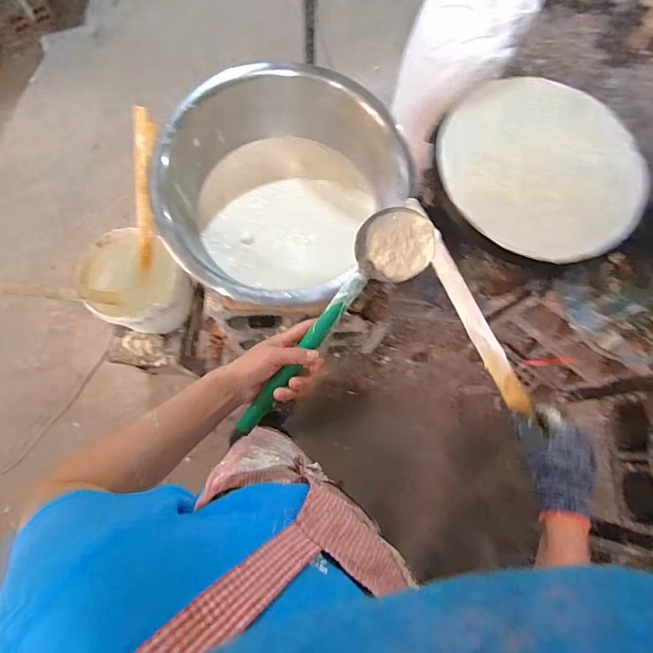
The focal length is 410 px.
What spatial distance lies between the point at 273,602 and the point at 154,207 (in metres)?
0.740

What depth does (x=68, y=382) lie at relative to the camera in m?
1.457

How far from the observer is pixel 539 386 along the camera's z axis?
4.822ft

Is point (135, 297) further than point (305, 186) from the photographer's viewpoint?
Yes

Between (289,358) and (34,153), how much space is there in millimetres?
1803

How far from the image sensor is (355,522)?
1.232ft

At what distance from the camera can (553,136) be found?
0.780m

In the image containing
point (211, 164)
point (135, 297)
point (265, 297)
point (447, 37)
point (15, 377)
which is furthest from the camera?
point (15, 377)

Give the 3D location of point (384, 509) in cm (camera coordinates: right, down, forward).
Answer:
(20.0, 62.8, 140.1)

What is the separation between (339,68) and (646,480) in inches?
74.16

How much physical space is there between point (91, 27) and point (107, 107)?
0.535m

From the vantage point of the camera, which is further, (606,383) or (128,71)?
(128,71)

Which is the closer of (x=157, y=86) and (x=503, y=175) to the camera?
(x=503, y=175)

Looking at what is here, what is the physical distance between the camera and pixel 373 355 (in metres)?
1.521

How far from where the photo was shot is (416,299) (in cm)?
154.3

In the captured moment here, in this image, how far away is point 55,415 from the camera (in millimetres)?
1500

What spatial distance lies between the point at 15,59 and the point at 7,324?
1.321 m

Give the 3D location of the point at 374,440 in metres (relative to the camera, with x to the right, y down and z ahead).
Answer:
(0.173, 0.410, 1.466)

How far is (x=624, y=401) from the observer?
4.119 feet

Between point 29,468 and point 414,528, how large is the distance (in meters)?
1.392

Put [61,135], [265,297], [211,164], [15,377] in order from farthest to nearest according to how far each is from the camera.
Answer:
1. [61,135]
2. [15,377]
3. [211,164]
4. [265,297]

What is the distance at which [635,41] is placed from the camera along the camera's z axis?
0.937 m

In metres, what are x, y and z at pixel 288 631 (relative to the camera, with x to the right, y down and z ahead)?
(-0.021, 0.163, 0.218)
